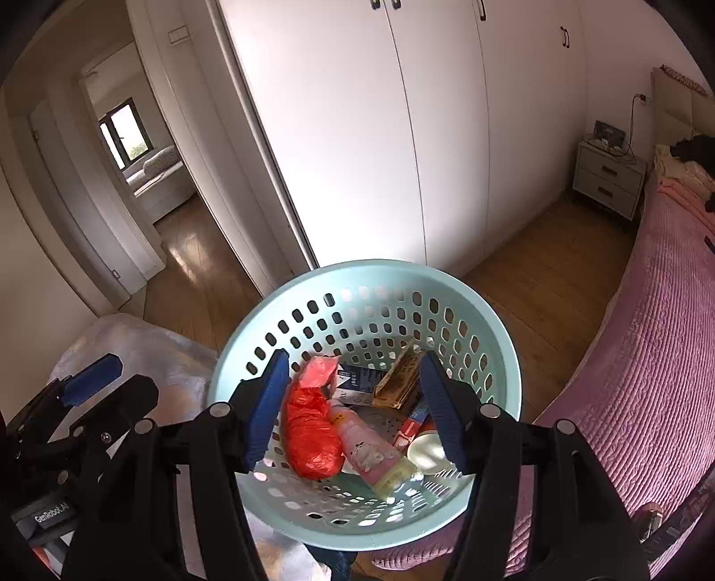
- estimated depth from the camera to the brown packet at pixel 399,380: 32cm
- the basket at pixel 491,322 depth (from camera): 21cm
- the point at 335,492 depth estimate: 27cm
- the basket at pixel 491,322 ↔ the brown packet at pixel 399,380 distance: 15cm
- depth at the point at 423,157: 68cm
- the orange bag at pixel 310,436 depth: 27cm
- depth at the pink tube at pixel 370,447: 26cm
